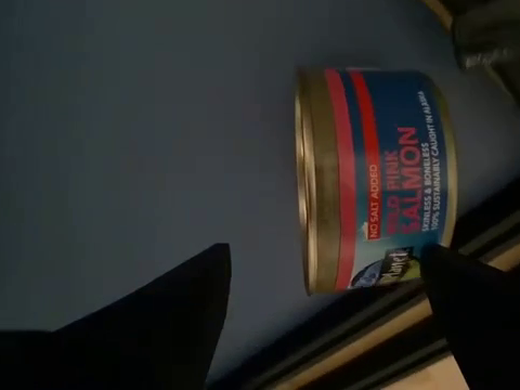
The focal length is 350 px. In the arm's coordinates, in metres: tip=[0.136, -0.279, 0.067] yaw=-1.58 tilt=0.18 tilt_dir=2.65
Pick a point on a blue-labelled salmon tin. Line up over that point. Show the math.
Blue-labelled salmon tin: at (374, 178)
Going straight down, the gripper lands at: (330, 243)
Offset right in the picture ≈ 0.012 m
Offset up in the picture ≈ 0.021 m
Picture right, in the arm's axes = (cos(yaw), sin(yaw)) = (cos(-1.58), sin(-1.58)) = (-0.009, -1.000)
Picture up, in the arm's axes = (-sin(yaw), cos(yaw)) = (1.000, -0.009)
Move = offset right × picture right + offset up × picture up = 0.012 × (-0.009, -1.000) + 0.021 × (1.000, -0.009) = (0.021, -0.012) m
Target = tip + move = (0.136, -0.279) + (0.021, -0.012) = (0.157, -0.291) m
Distance to move = √(0.021² + (-0.012)²) = 0.024 m
Already lined up (within 0.02 m)? 0.024 ≥ 0.02, so no
